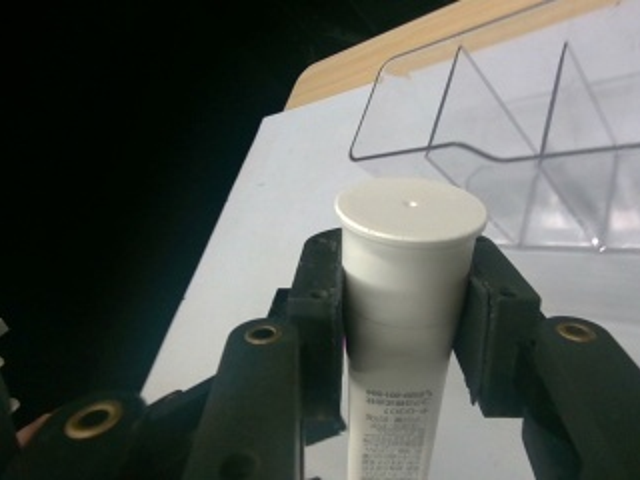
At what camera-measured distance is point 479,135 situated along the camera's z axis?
20.9cm

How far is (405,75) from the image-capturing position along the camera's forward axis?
21.6cm

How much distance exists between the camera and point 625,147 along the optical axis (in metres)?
0.126

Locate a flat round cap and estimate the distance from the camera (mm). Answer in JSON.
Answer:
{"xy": [411, 213], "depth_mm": 81}

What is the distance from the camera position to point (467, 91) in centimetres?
19.7

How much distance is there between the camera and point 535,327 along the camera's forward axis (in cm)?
7.1

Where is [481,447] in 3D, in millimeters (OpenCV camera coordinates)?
(78, 100, 203)

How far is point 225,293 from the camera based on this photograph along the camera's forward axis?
0.443 metres

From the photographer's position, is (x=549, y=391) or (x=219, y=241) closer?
(x=549, y=391)

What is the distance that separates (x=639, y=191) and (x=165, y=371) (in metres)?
0.446

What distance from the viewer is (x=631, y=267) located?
187 mm

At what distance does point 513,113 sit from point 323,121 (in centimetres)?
25.8

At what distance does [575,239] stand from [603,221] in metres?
0.028

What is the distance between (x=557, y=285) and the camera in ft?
0.684

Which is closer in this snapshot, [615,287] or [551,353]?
[551,353]

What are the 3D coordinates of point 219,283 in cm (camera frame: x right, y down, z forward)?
(-10.3, 4.4, 46.1)

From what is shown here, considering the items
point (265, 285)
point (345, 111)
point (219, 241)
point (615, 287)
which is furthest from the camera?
point (219, 241)
